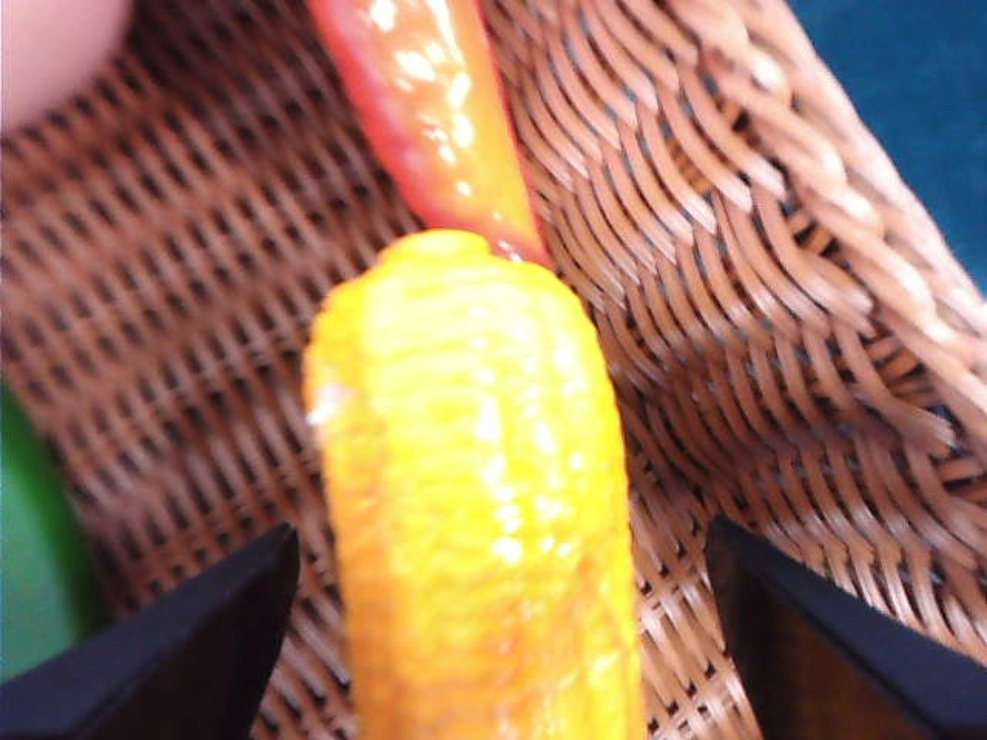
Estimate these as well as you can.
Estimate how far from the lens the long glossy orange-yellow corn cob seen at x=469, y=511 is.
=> It's about 9.5 cm away.
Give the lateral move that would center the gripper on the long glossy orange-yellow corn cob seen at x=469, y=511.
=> Estimate: 0.6 cm to the left.
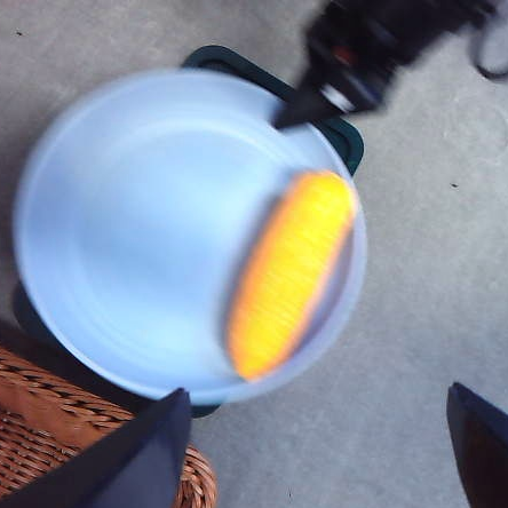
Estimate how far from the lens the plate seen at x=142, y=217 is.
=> It's about 36.6 cm away.
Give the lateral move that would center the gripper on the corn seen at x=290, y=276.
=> Estimate: 2.2 cm to the left.
